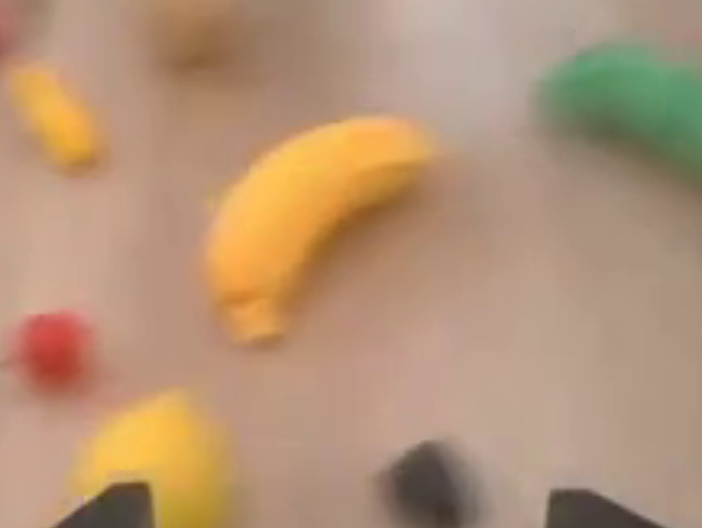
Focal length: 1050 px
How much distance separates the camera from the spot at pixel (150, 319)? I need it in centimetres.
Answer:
I'd estimate 36.3 cm.
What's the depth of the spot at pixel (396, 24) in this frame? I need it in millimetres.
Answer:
454 mm from the camera.
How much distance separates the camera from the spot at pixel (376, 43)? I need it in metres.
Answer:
Somewhere near 0.448 m.
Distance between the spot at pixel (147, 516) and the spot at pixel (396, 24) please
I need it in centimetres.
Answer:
About 38.1 cm apart.
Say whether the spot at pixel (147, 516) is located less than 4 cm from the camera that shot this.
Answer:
no
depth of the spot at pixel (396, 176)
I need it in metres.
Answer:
It's 0.374 m away.
